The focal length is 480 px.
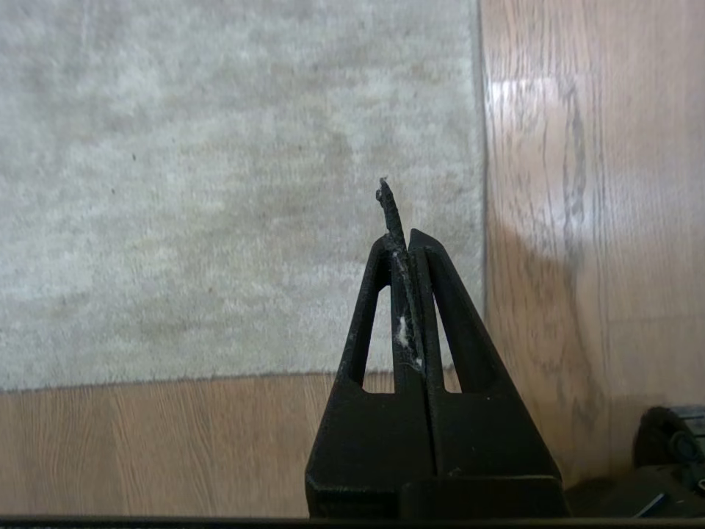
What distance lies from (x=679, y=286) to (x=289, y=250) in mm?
476

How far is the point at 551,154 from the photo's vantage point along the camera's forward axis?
0.564 m

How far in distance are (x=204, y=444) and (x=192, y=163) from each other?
35.3 cm

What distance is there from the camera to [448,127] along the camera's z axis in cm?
55.5

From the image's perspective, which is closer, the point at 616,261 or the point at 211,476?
the point at 616,261

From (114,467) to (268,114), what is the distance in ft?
1.622

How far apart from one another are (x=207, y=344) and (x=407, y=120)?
363mm

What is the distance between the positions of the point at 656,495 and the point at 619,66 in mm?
463

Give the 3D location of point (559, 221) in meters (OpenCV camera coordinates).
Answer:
(0.249, -0.052, 0.568)

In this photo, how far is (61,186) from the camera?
59.2cm

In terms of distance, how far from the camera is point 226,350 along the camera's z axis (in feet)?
1.940

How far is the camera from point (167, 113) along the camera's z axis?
576mm

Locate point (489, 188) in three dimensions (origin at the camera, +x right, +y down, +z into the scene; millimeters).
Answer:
(164, -91, 570)

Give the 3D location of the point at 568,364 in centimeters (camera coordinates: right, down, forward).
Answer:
(26.7, 12.4, 58.0)

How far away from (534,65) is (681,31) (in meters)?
0.175

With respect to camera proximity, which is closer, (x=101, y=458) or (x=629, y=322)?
(x=629, y=322)

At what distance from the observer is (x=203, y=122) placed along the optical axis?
1.884 ft

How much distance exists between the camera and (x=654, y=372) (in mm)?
574

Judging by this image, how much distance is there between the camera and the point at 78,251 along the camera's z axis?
59.7 cm

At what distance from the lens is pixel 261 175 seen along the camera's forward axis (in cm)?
57.4

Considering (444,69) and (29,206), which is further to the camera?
(29,206)
